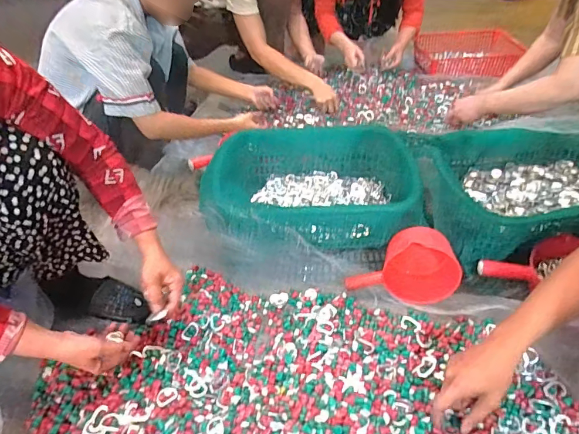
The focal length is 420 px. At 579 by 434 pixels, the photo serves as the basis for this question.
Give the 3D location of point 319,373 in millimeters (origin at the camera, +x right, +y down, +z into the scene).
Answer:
(52, 267, 716)

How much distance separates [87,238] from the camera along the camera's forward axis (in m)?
0.776

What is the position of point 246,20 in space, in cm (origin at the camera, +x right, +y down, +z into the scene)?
(-15.2, -69.2, 148.1)

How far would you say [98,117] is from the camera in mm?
1272

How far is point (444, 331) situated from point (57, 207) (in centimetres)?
73.2

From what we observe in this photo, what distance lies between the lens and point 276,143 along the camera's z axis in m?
1.170

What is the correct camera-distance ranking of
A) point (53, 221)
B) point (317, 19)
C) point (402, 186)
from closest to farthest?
point (53, 221), point (402, 186), point (317, 19)

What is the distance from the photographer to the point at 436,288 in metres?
0.837

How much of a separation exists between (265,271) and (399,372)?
343mm

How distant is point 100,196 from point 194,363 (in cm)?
34.5

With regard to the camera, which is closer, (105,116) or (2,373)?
(2,373)

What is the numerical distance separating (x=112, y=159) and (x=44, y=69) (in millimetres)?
721

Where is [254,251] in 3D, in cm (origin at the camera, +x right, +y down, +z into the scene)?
(-7.3, 7.3, 89.8)

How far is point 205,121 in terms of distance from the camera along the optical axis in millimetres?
1303

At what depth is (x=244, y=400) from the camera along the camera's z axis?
71.6cm

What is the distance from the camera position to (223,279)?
0.939m

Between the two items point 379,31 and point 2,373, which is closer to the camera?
point 2,373

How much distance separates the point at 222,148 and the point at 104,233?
0.358 metres

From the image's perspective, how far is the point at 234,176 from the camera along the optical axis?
1.090 m

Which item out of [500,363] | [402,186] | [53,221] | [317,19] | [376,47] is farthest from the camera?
[376,47]

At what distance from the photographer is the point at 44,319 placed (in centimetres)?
84.5

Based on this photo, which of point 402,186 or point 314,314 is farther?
point 402,186

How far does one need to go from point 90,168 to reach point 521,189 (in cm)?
97.1
